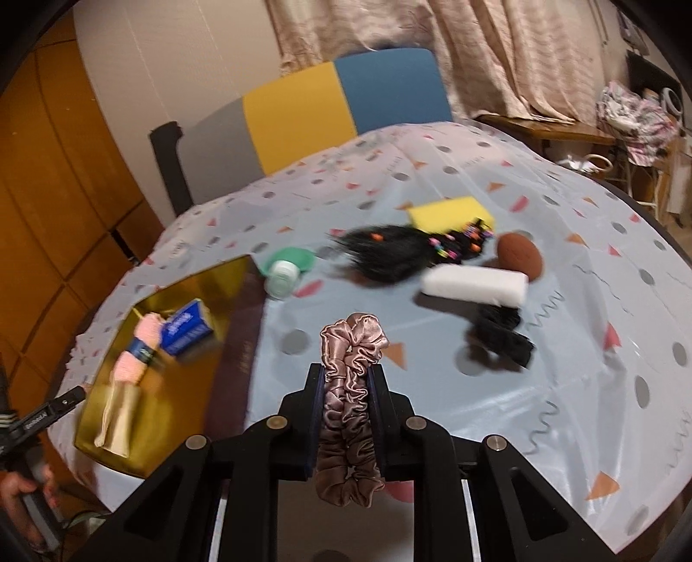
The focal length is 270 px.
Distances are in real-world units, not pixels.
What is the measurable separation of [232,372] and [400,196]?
373 mm

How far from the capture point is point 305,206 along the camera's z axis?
22.14 inches

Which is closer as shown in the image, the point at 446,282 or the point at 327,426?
the point at 327,426

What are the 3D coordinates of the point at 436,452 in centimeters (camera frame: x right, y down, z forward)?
(2.6, 4.3, 6.4)

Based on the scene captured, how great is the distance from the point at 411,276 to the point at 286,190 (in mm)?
495

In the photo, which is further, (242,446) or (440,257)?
(440,257)

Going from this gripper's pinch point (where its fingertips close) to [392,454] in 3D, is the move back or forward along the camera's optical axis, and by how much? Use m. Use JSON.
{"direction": "back", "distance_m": 0.060}

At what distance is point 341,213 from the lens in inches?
17.71

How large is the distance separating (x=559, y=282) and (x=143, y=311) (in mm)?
614

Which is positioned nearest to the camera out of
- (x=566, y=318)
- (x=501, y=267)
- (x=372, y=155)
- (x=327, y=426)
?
(x=327, y=426)

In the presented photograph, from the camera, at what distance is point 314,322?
28.0 cm

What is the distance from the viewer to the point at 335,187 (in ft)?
1.91

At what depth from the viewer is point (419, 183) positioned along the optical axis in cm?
43.1

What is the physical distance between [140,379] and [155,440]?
12.2cm

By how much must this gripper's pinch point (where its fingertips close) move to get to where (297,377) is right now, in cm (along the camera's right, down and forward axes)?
(-4.4, 3.3, 10.8)

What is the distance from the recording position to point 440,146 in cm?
48.4

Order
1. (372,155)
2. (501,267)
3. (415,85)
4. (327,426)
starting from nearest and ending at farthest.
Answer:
(327,426) < (501,267) < (372,155) < (415,85)

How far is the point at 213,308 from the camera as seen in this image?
0.35 m

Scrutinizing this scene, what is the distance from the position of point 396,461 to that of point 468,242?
26.2 cm

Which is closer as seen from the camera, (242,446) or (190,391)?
(242,446)

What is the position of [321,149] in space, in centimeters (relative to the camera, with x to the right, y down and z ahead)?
(-8.1, -55.9, 86.0)

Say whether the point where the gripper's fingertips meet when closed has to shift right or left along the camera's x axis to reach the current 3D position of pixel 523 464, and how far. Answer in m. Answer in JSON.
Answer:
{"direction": "right", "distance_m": 0.051}

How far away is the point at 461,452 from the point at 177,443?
27.4cm

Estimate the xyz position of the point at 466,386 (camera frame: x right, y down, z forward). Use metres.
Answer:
(0.098, 0.067, 0.188)

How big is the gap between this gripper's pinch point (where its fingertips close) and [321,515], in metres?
0.12

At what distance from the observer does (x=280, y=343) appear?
0.892 ft

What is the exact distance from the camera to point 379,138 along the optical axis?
64.5 centimetres
